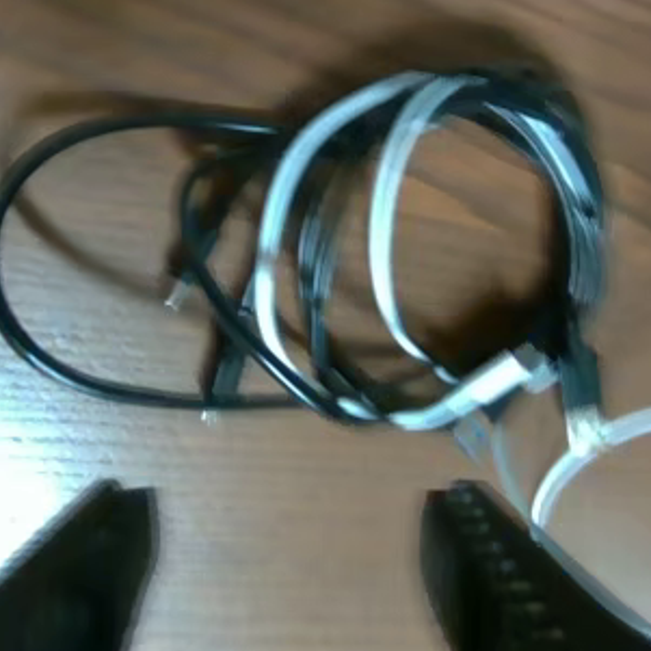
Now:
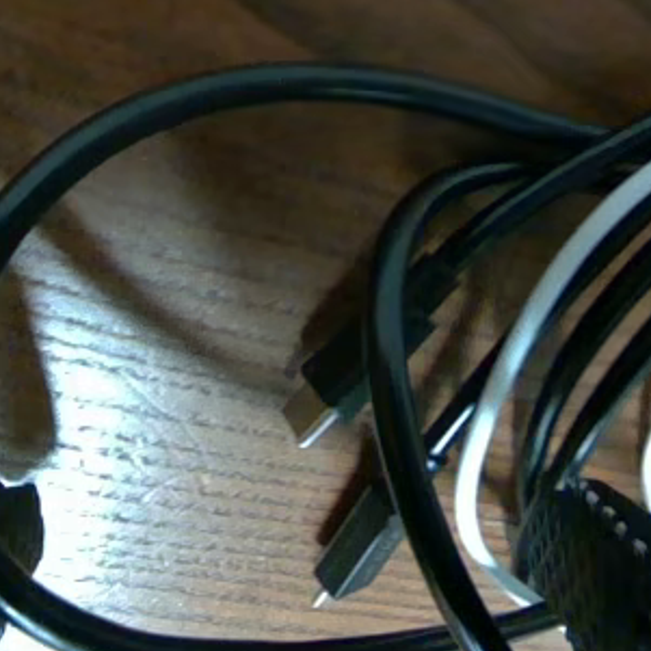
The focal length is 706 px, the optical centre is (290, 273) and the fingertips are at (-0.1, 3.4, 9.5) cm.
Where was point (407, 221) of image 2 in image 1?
[192, 187]
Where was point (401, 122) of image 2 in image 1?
[179, 133]
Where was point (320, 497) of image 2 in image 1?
[194, 356]
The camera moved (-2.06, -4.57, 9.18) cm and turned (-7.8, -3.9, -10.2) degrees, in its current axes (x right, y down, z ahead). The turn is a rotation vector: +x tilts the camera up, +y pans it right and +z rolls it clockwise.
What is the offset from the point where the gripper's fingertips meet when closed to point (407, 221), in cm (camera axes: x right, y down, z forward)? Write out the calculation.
Same point in image 1: (192, 187)
Lens distortion: small
With the camera's turn undone = (192, 187) rotated by (7.8, 3.9, 10.2) degrees = (264, 76)
Shift in y = 76 - 221 = -145 px
Pixels from centre = 76 - 273 = -197 px
Depth = (focal length * move down - pixels from centre * move ahead) / shift = (706 * (-4.57) - (-197) * 9.18) / (-145) = (-3226.42 - (-1808.46)) / (-145) = -1417.96 / (-145) = 9.8 cm
Right of the camera = (x - centre x) * depth / focal length = (407 - 290) * 9.8 / 706 = 1.6 cm
Down from the camera = (y - centre y) * depth / focal length = (221 - 273) * 9.8 / 706 = -0.7 cm
Offset = (right, down, depth) - fingertips = (1.6, -0.7, 9.8) - (-0.1, 3.4, 9.5) = (1.7, -4.1, 0.3) cm
Between the fingers? no
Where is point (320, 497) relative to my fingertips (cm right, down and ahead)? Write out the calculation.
Same point in image 1: (194, 356)
Lens distortion: small
With the camera's turn undone = (194, 356) rotated by (7.8, 3.9, 10.2) degrees = (238, 246)
Shift in y = 246 - 497 = -251 px
Pixels from centre = 246 - 273 = -27 px
Depth = (focal length * move down - pixels from centre * move ahead) / shift = (706 * (-4.57) - (-27) * 9.18) / (-251) = (-3226.42 - (-247.86)) / (-251) = -2978.56 / (-251) = 11.9 cm
Right of the camera = (x - centre x) * depth / focal length = (320 - 290) * 11.9 / 706 = 0.5 cm
Down from the camera = (y - centre y) * depth / focal length = (497 - 273) * 11.9 / 706 = 3.8 cm
Offset = (right, down, depth) - fingertips = (0.5, 3.8, 11.9) - (-0.1, 3.4, 9.5) = (0.6, 0.4, 2.4) cm
Between the fingers? no
